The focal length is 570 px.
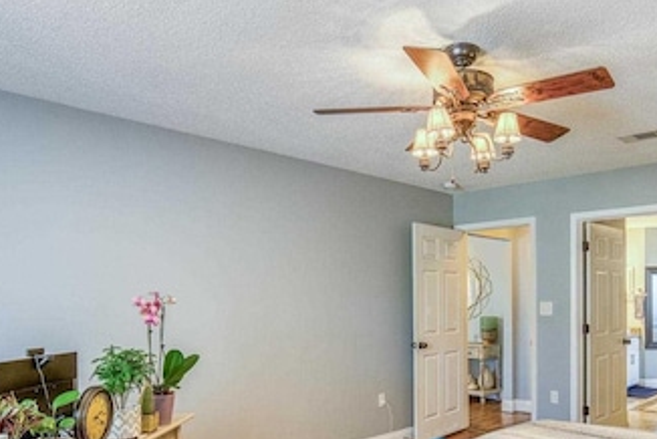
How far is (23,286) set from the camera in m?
3.41

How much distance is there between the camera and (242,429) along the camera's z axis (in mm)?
4041

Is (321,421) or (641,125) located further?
(321,421)

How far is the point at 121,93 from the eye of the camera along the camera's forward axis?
3.39 m

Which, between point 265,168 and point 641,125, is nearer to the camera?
point 641,125

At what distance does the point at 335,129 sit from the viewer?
379cm

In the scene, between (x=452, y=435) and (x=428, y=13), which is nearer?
(x=428, y=13)

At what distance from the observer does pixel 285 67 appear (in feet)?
9.36

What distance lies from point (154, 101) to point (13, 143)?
76 centimetres

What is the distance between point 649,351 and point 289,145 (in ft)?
20.6

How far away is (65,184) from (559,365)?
13.1 ft

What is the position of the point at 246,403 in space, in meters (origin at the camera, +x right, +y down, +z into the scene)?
(-0.56, 1.33, 4.09)

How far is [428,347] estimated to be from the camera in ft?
16.5

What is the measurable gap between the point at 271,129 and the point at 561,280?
2.84 meters

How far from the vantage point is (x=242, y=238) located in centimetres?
427

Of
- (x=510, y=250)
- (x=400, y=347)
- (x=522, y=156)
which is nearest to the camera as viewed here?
(x=522, y=156)

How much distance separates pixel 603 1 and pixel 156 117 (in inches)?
105

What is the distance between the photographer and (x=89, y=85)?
10.8ft

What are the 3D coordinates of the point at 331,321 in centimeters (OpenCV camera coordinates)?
(5, 85, 467)

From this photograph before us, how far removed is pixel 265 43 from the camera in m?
2.63

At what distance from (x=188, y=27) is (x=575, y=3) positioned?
1522 mm

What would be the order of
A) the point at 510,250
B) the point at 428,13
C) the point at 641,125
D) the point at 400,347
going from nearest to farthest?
the point at 428,13 → the point at 641,125 → the point at 400,347 → the point at 510,250

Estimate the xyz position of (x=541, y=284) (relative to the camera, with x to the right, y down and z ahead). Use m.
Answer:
(1.99, 0.61, 4.98)
